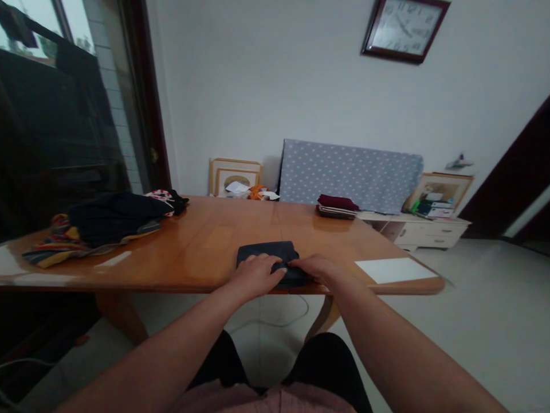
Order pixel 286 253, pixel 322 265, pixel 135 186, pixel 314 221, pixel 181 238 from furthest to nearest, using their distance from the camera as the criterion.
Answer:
pixel 135 186 → pixel 314 221 → pixel 181 238 → pixel 286 253 → pixel 322 265

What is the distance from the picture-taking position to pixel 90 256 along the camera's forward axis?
0.49 m

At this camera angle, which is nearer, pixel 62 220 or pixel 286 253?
pixel 286 253

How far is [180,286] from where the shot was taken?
42.5 cm

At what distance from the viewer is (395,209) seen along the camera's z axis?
6.287ft

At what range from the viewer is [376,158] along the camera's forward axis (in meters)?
1.59

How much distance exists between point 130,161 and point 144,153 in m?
0.18

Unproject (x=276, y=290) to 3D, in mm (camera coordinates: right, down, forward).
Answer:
(4, 275, 438)

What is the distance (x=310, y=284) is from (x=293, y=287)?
43mm

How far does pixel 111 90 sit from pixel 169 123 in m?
0.37

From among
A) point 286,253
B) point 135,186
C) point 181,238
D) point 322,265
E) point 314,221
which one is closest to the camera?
point 322,265

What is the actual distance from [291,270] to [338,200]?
2.155ft

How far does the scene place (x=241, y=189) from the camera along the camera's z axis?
1724mm

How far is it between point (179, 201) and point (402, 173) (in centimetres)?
188.7

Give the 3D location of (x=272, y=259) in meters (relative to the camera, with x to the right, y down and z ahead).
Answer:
(-0.006, 0.159, 0.405)

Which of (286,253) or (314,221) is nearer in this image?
(286,253)

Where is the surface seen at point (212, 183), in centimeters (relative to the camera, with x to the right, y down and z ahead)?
(-62.3, -30.2, 185.0)

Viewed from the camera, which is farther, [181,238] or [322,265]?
[181,238]

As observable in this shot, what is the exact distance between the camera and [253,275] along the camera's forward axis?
335 mm

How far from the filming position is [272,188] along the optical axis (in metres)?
1.69

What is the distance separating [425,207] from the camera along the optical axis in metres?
1.97

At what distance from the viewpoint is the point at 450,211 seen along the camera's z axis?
1.96 metres

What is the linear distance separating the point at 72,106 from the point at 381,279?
132.47 inches
